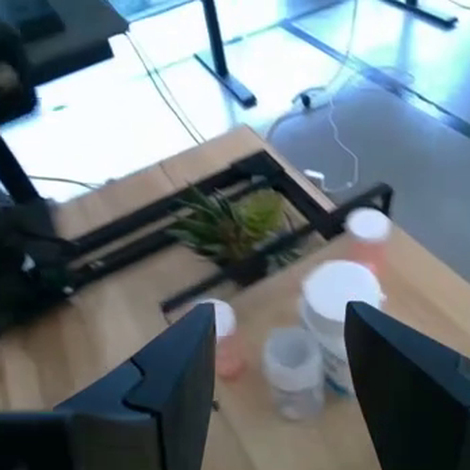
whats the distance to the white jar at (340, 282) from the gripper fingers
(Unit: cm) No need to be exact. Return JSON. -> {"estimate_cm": 13}
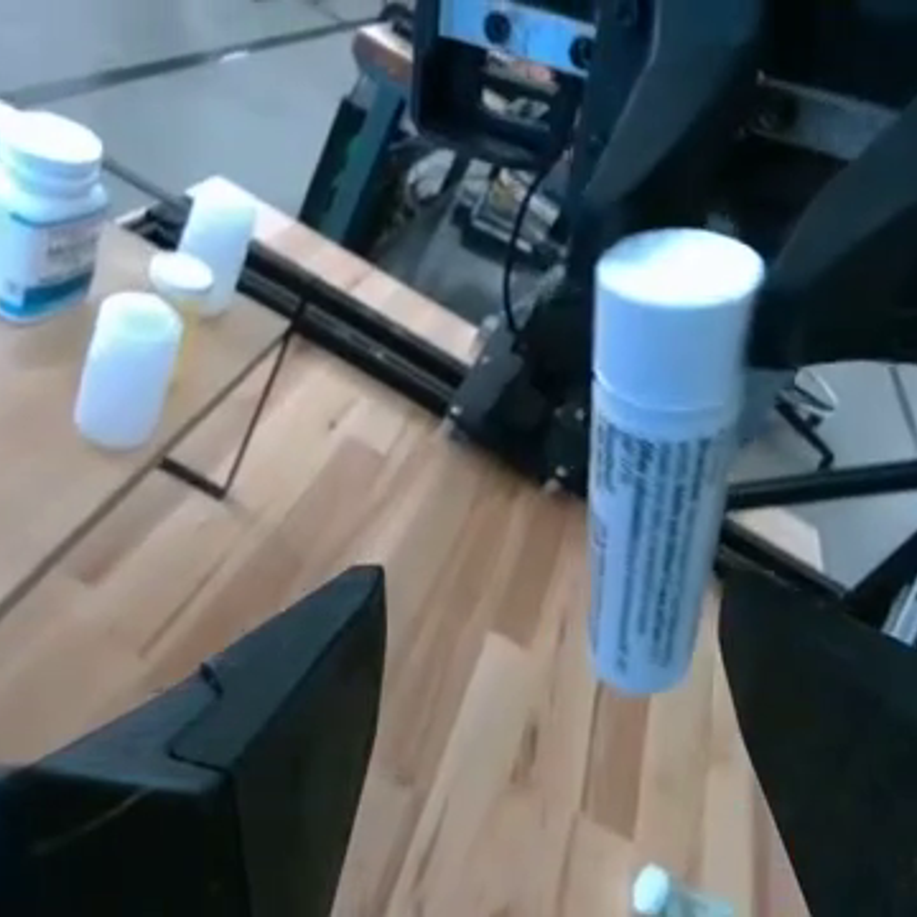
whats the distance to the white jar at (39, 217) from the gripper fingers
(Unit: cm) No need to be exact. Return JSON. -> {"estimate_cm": 34}
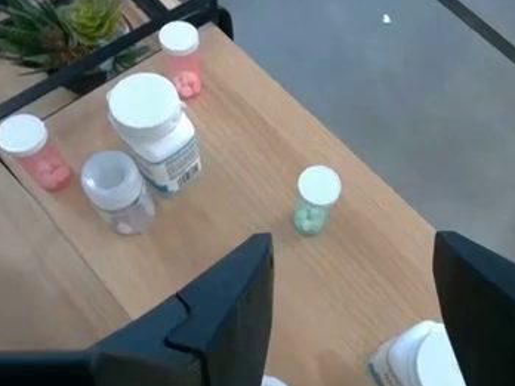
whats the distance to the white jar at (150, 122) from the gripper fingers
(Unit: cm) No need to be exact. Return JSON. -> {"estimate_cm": 20}
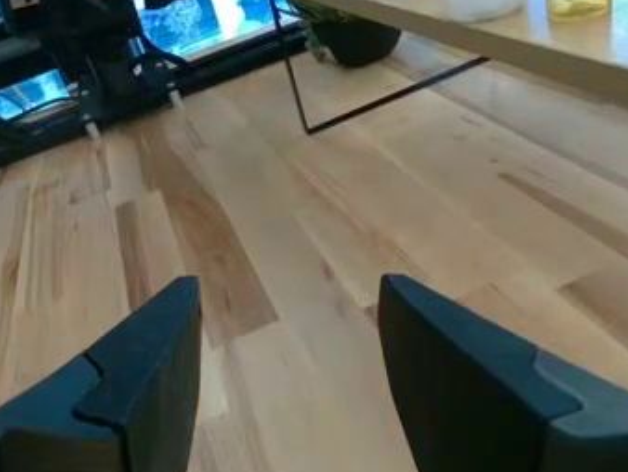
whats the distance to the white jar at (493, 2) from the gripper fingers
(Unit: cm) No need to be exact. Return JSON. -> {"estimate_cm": 20}
